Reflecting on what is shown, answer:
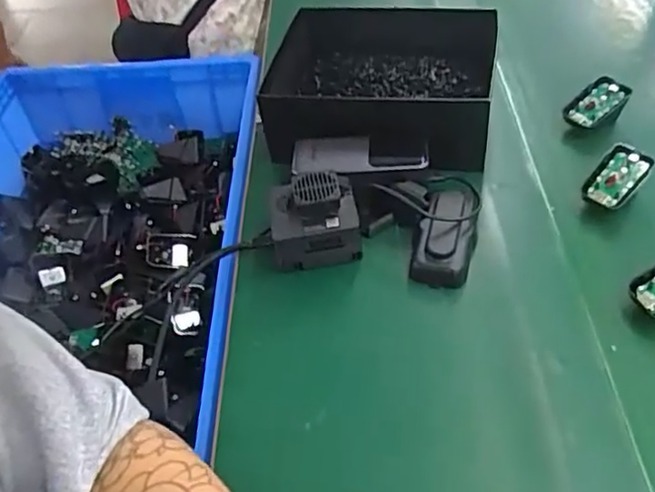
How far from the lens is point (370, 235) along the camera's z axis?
0.581m

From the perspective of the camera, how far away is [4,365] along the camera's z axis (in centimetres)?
27.5

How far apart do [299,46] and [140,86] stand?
32.5cm

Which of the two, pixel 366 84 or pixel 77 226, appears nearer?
pixel 366 84

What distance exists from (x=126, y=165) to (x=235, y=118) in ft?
0.592

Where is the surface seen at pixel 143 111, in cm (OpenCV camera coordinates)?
(-29.0, -21.2, 99.1)

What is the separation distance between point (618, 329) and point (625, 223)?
114 mm

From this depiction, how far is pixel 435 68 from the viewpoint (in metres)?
0.691

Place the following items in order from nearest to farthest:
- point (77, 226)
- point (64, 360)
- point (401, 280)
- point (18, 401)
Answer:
point (18, 401)
point (64, 360)
point (401, 280)
point (77, 226)

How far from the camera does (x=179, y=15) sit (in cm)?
105.9

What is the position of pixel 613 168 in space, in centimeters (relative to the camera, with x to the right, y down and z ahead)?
(27.6, -7.4, 58.6)

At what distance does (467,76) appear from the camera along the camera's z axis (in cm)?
68.5

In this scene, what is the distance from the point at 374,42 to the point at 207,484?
563 mm

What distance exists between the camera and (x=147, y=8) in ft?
3.610

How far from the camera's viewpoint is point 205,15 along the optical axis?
1.037m

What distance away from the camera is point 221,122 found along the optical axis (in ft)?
3.195

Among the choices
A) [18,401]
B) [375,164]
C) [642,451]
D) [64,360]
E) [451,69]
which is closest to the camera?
[18,401]

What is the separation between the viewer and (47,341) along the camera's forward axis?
341 millimetres

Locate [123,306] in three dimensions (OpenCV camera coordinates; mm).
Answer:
(-235, 69, 714)

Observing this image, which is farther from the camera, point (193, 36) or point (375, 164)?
point (193, 36)

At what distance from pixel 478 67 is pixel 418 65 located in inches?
2.71

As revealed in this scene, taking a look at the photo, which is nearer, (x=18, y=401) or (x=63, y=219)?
(x=18, y=401)

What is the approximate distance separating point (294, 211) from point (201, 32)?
24.96 inches
